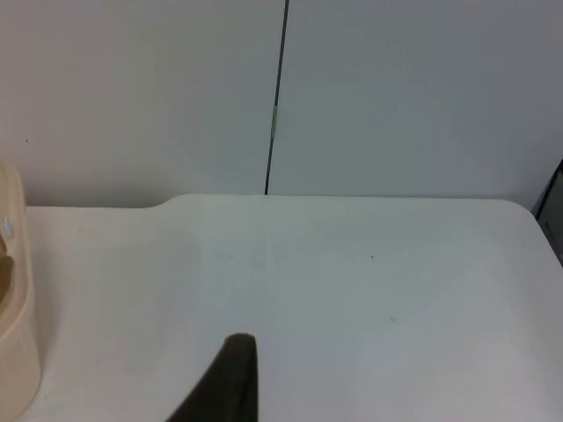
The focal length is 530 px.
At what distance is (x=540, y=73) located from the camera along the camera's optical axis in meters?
0.63

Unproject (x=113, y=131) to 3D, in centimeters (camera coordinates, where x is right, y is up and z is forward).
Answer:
(-20.0, 11.4, 64.3)

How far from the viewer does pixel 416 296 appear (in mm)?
634

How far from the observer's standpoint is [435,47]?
0.59m

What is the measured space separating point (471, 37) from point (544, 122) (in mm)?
177

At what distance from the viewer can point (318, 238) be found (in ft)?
2.26

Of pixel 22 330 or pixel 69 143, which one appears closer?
pixel 22 330

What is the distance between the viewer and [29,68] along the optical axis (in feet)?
1.89

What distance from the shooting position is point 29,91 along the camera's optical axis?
59.7cm

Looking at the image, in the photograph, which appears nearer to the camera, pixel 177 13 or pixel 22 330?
pixel 22 330

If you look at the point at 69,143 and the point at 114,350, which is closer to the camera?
the point at 114,350

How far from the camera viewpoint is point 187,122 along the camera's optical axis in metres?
0.64

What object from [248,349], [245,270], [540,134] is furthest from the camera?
[540,134]

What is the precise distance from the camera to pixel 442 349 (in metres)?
0.58

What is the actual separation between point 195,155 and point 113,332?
0.24 m

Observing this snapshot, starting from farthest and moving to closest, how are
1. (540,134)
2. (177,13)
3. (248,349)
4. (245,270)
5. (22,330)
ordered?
1. (540,134)
2. (245,270)
3. (177,13)
4. (22,330)
5. (248,349)

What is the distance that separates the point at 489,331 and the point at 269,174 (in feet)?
1.08

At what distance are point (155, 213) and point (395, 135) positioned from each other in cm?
32.3

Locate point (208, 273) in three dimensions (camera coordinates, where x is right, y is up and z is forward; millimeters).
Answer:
(-85, -56, 629)

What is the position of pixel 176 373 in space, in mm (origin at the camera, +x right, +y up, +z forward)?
(-103, -146, 534)

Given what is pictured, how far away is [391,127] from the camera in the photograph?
2.200 ft

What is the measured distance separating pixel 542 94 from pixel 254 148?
354 mm

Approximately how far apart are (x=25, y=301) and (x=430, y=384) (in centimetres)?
39.0
